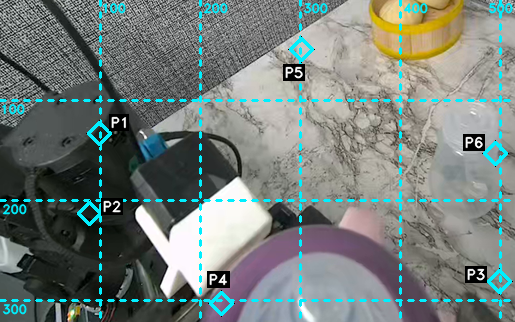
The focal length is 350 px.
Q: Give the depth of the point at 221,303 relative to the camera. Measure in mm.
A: 97 mm
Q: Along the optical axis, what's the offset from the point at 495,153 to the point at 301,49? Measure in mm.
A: 394 mm
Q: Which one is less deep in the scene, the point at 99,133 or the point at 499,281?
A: the point at 99,133
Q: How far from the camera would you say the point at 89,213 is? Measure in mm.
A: 256 mm
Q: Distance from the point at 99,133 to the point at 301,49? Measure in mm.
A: 558 mm
